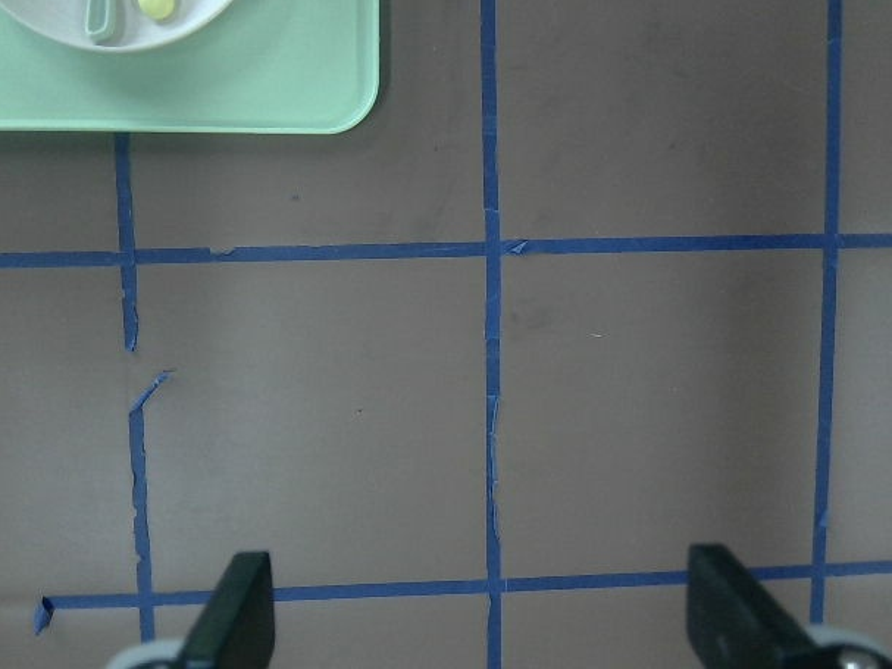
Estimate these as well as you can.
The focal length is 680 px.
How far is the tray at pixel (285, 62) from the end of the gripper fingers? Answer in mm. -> Roughly 381 mm.
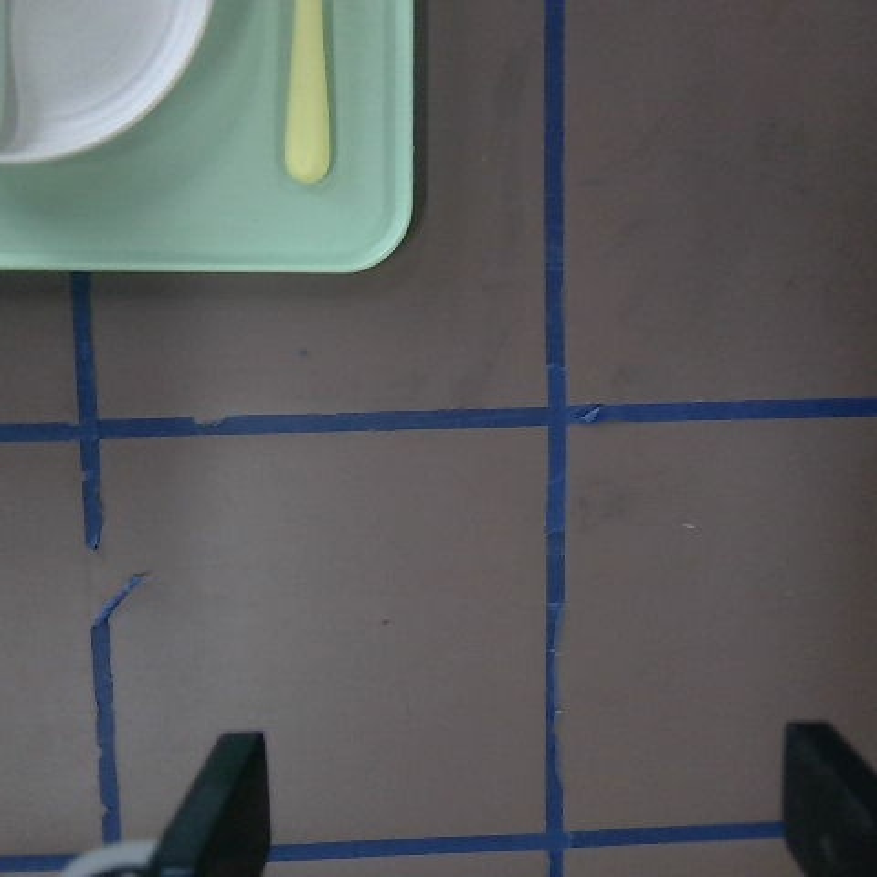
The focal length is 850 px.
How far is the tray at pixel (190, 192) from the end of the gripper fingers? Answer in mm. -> Roughly 358 mm.
